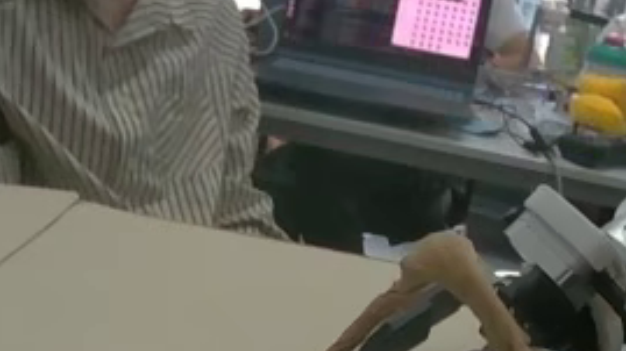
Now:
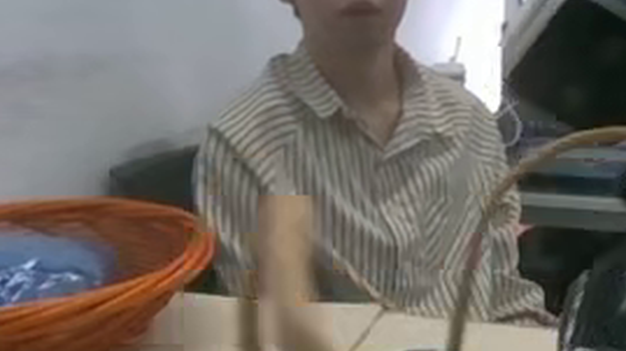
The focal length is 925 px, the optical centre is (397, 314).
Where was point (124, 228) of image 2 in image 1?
out of view
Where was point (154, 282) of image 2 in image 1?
out of view
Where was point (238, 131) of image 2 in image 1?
out of view
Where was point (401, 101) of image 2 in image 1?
out of view
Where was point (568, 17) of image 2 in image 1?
moved
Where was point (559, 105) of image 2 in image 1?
moved
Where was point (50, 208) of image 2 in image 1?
out of view
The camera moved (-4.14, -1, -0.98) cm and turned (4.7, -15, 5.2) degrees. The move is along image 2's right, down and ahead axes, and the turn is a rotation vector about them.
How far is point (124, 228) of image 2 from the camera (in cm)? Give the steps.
Match in image 1: out of view, so can't triangulate
Depth by eye ≈ 94.4 cm
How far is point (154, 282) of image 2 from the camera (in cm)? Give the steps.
Match in image 1: out of view, so can't triangulate
Depth by eye ≈ 67.6 cm
